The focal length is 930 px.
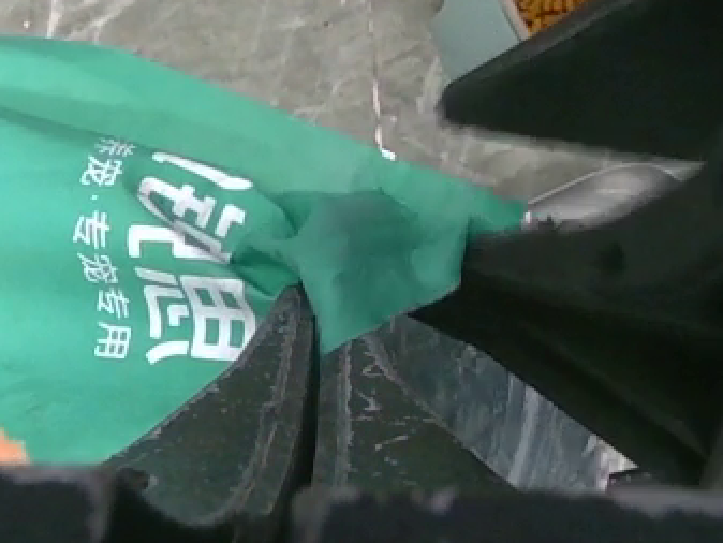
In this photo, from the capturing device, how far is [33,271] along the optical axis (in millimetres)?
172

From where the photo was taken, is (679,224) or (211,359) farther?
(211,359)

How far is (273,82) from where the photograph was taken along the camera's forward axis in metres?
0.425

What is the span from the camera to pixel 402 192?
179 mm

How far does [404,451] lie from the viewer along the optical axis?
0.085 meters

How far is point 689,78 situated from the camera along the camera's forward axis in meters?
0.176

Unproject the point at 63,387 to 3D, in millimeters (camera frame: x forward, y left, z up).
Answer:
(173, 55, -21)

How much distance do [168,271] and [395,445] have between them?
91 mm

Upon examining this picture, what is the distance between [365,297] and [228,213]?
3.7 centimetres

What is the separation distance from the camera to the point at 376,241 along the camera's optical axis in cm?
16.3

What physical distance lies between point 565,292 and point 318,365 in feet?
0.179

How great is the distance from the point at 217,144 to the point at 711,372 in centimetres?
10.0

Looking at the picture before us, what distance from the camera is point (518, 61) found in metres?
0.192

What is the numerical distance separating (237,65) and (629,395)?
29.8 centimetres

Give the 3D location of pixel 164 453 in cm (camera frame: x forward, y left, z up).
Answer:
(8.5, 1.8, -1.6)

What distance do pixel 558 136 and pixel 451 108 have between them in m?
0.026

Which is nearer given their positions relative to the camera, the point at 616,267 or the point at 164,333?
the point at 616,267

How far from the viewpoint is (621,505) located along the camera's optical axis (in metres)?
0.034

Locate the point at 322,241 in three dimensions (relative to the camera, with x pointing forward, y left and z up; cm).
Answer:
(15.9, 0.7, 0.5)

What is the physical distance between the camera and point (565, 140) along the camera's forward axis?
0.683 ft
